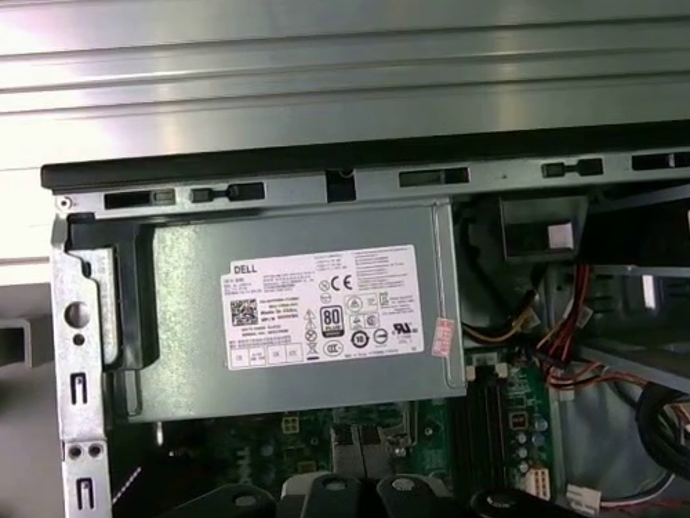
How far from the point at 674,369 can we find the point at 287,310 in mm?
188

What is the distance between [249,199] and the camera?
20.4cm

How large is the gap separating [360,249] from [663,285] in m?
0.262

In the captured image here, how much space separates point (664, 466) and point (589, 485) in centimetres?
5.7

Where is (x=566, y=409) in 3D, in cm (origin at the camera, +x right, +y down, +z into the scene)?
(15.0, 10.2, 38.0)

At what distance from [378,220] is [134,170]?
95mm

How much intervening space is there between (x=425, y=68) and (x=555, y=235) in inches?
7.93

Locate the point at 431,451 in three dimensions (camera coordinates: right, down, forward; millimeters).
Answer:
(56, 124, 360)

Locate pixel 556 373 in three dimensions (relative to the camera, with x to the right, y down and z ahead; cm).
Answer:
(14.0, 7.6, 36.9)

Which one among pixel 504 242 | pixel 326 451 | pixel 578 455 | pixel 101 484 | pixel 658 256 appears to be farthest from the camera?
pixel 578 455

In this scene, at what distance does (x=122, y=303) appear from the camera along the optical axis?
0.199 meters

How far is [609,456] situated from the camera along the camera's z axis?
15.06 inches

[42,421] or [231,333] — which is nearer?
[231,333]

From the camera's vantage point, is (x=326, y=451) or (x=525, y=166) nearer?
(x=525, y=166)

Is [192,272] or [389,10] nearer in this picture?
[192,272]

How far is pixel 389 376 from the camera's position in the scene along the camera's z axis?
0.218 m

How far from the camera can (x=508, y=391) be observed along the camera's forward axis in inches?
14.28

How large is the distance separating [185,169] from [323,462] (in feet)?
0.740

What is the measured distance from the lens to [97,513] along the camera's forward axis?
0.194 meters

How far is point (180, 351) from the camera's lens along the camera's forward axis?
0.694 ft

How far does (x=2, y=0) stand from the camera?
0.361 metres

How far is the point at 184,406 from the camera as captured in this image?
21.2cm

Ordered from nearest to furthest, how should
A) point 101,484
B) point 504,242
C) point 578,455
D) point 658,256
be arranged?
point 101,484, point 504,242, point 658,256, point 578,455
